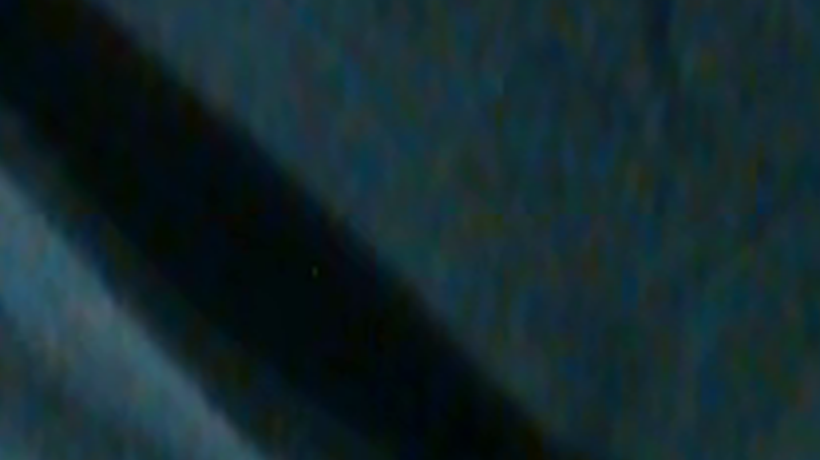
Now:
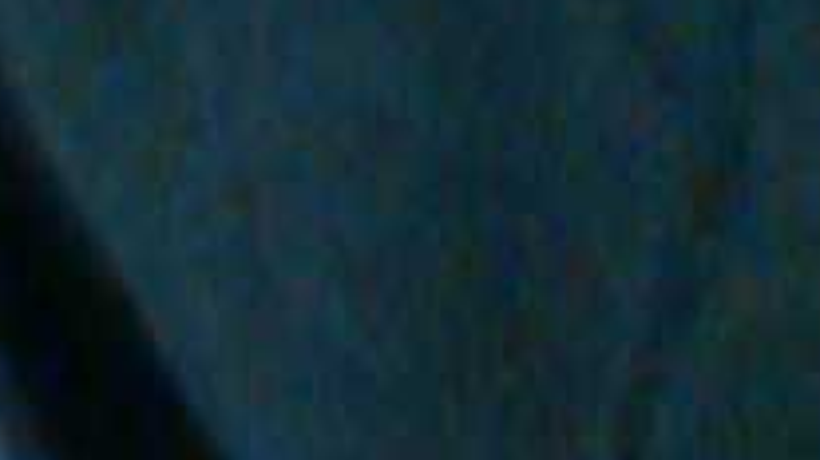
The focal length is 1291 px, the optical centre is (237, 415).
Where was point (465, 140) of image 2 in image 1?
out of view
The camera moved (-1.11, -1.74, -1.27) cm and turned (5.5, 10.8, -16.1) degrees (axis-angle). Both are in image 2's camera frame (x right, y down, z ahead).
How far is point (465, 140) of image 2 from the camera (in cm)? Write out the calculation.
In image 1: out of view, so can't triangulate
Depth by eye ≈ 8.5 cm
